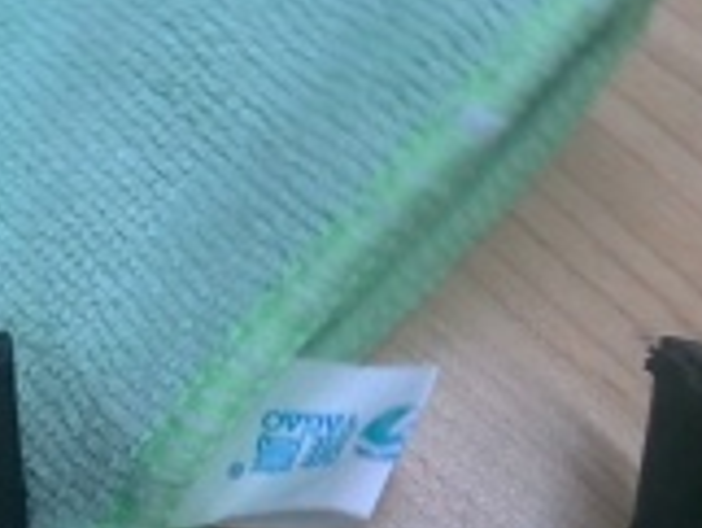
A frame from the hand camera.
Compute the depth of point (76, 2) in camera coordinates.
120mm.
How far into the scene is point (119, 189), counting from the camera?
110mm.
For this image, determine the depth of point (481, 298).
123mm.
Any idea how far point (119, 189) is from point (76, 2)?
28mm.
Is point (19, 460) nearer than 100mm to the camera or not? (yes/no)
Yes.
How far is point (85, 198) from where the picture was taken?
110mm.
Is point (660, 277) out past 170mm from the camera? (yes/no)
No.
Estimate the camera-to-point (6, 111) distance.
116mm.
